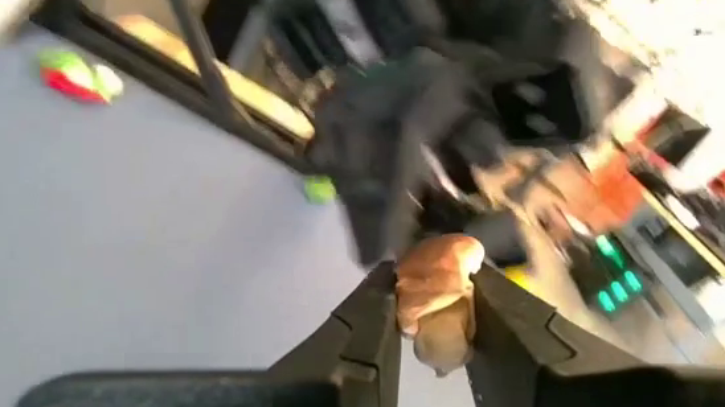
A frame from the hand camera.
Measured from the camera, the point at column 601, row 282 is 302.7 cm away.
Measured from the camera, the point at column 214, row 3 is 167.6 cm away.
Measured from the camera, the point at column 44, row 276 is 30.8 cm away.
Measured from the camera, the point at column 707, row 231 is 277.9 cm away.
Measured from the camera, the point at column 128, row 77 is 55.1 cm away.
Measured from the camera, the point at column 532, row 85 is 18.7 cm away.
